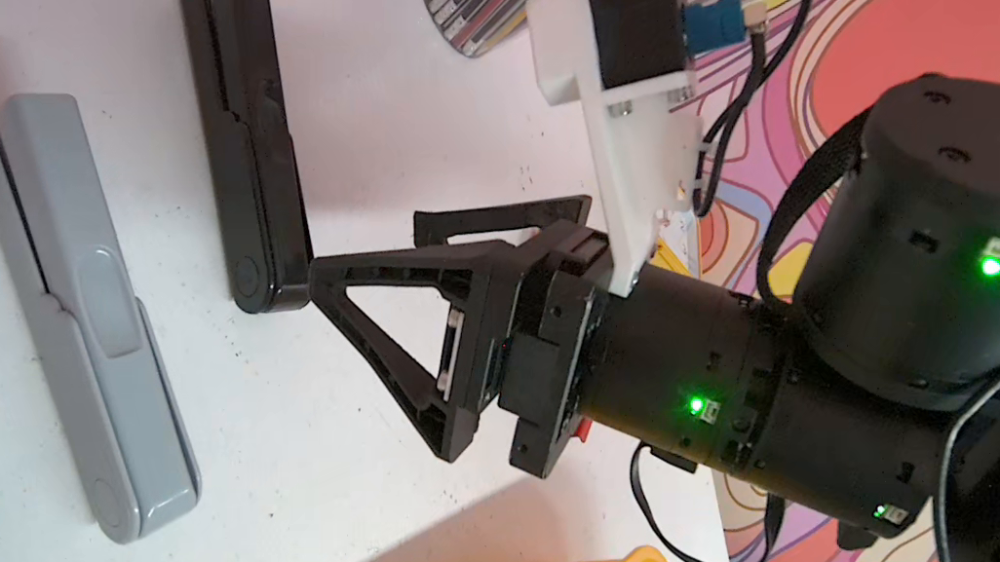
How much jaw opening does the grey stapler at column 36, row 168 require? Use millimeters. roughly 35 millimeters
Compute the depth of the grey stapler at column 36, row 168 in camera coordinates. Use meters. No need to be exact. The depth is 0.21 meters.
